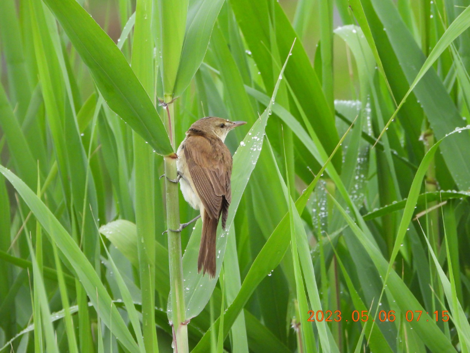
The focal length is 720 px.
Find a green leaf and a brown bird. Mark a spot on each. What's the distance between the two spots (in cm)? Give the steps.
Green leaf: pixel (238, 186), depth ≈ 74.9 cm
Brown bird: pixel (207, 180), depth ≈ 76.7 cm
Gap in the image plane ≈ 3.4 cm
Depth gap = 76.7 − 74.9 = 1.8 cm
Distance = √(gap in the image plane² + depth gap²) = √(3.4² + 1.8²) = 3.8 cm
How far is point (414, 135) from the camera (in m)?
0.931
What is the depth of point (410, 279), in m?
0.897
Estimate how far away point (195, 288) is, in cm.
70.3
